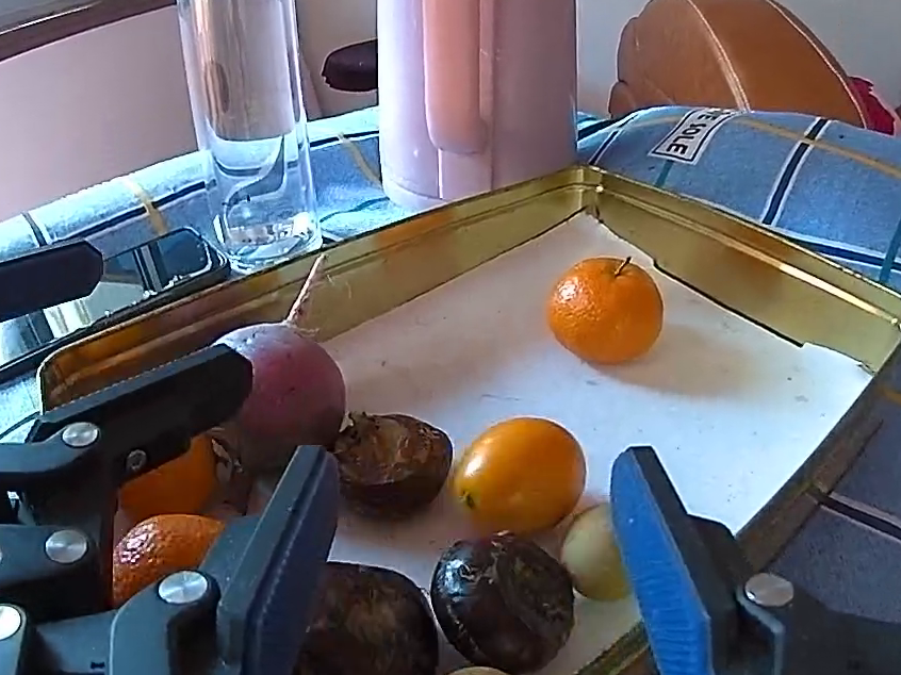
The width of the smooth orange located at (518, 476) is 0.04 metres.
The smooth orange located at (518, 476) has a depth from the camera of 0.18 metres.
